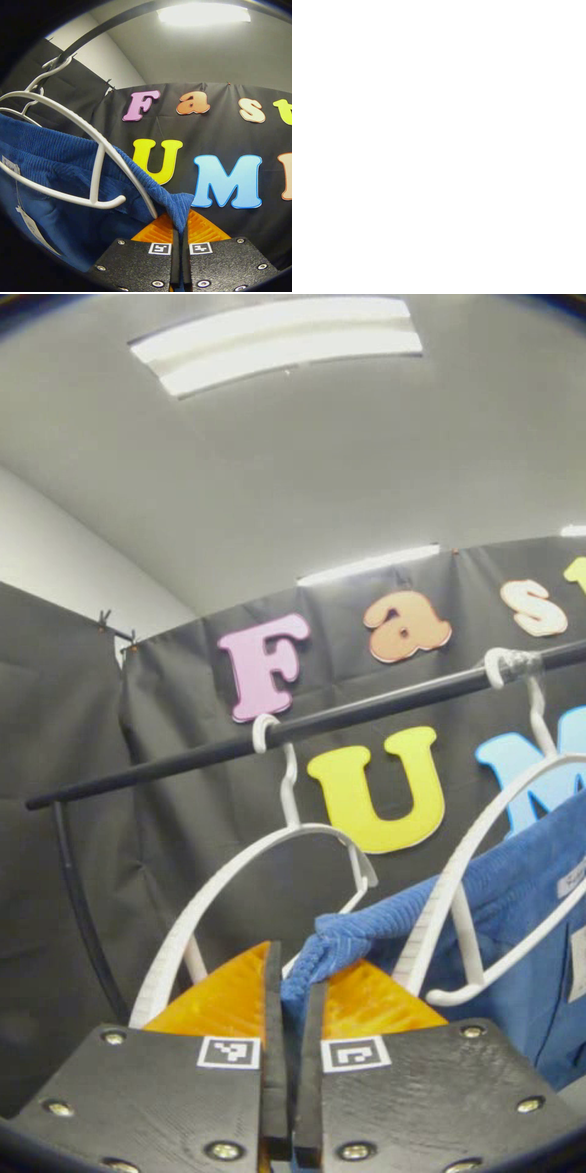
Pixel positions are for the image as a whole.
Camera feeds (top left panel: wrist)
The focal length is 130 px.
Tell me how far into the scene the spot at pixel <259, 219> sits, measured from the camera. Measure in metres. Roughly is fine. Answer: 0.31m.
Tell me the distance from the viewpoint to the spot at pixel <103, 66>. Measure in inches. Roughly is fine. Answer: 59in.
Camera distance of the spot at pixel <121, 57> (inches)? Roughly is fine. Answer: 69in.
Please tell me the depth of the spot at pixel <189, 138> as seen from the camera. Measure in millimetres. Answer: 692mm.
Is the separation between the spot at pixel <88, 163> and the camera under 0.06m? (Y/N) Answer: N.
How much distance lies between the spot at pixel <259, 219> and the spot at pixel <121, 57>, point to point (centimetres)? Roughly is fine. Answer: 272cm.
